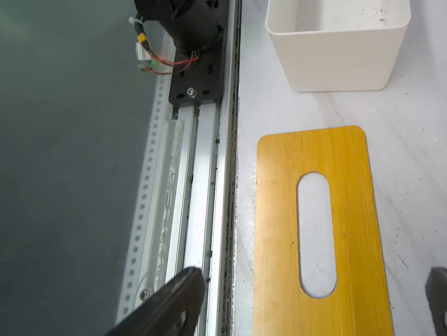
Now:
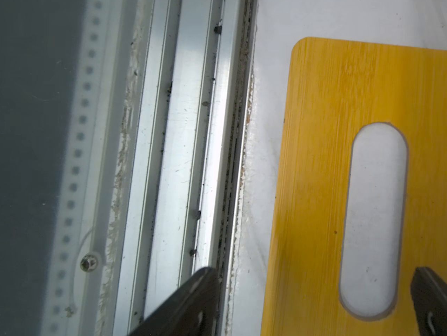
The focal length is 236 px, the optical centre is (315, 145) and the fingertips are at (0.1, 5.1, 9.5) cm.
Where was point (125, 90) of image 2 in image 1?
[167, 184]
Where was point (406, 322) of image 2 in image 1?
[344, 295]
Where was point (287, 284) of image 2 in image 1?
[267, 284]
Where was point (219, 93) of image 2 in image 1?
[219, 175]
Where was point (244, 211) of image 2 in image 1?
[238, 242]
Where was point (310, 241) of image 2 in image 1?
[278, 252]
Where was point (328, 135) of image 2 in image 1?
[282, 185]
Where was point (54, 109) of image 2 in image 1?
[126, 204]
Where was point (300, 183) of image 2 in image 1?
[269, 217]
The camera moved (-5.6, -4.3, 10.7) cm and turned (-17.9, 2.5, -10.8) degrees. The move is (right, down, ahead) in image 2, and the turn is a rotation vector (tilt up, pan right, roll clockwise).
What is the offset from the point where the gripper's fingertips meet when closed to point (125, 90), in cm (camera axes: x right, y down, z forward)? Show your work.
In image 1: (167, 184)
Lens distortion: small
Corrected for the turn = (167, 184) rotated by (17.9, -2.5, 10.8) degrees = (152, 79)
Shift in x = 152 - 125 = 27 px
Pixels from centre = 152 - 315 = -163 px
Depth = (focal length · move right - pixels from centre · move ahead) / shift = (236 · (-5.6) - (-163) · 10.7) / 27 = (-1321.6 - (-1744.1)) / 27 = 422.5 / 27 = 15.6 cm
Right of the camera ≈ -12.6 cm
Down from the camera ≈ -3.4 cm
Offset = (right, down, depth) - fingertips = (-12.6, -3.4, 15.6) - (0.1, 5.1, 9.5) = (-12.7, -8.5, 6.1) cm
Between the fingers? no
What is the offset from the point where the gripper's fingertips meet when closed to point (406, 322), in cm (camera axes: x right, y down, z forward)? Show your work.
In image 1: (344, 295)
Lens distortion: small
Corrected for the turn = (344, 295) rotated by (17.9, -2.5, 10.8) degrees = (312, 208)
Shift in y = 208 - 322 = -114 px
Pixels from centre = 208 - 145 = 63 px
Depth = (focal length · move down - pixels from centre · move ahead) / shift = (236 · (-4.3) - 63 · 10.7) / (-114) = (-1014.8 - 674.1) / (-114) = -1688.9 / (-114) = 14.8 cm
Right of the camera ≈ 5.7 cm
Down from the camera ≈ 10.4 cm
Offset = (right, down, depth) - fingertips = (5.7, 10.4, 14.8) - (0.1, 5.1, 9.5) = (5.6, 5.3, 5.3) cm
Between the fingers? no
